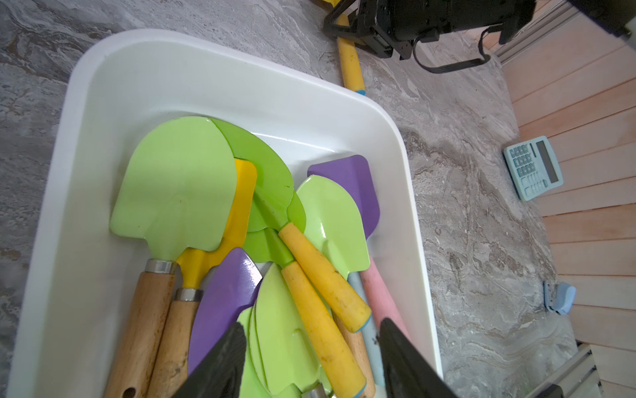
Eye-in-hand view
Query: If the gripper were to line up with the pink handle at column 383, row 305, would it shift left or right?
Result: Right
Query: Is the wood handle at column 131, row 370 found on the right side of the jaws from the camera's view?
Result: No
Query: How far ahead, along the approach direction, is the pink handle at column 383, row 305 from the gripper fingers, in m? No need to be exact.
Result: About 0.08 metres
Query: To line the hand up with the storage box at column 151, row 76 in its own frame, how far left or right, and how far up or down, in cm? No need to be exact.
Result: 11 centimetres to the left, then 9 centimetres up
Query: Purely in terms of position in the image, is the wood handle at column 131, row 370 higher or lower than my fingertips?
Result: Lower
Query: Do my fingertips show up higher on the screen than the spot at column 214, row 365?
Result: Yes
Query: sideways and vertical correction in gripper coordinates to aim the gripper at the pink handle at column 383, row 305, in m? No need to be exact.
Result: 0.06 metres to the right, then 0.08 metres down
